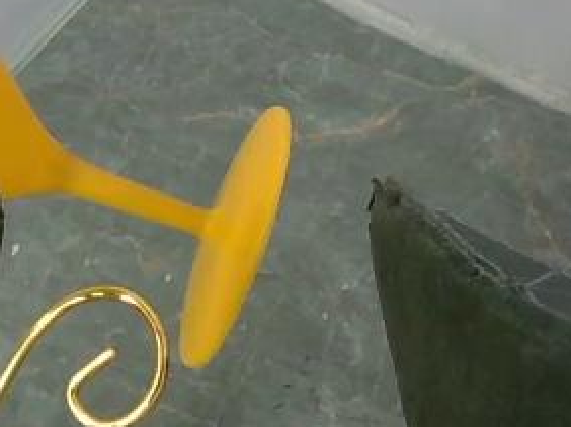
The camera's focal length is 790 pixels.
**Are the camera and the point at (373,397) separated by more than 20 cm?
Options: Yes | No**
Yes

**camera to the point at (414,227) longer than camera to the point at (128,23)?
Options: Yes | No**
No

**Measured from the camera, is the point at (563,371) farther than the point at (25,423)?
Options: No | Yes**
No

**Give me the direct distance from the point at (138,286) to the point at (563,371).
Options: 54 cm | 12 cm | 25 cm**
54 cm

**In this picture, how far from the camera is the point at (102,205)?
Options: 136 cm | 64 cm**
64 cm

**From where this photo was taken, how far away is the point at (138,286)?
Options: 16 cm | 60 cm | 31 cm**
60 cm

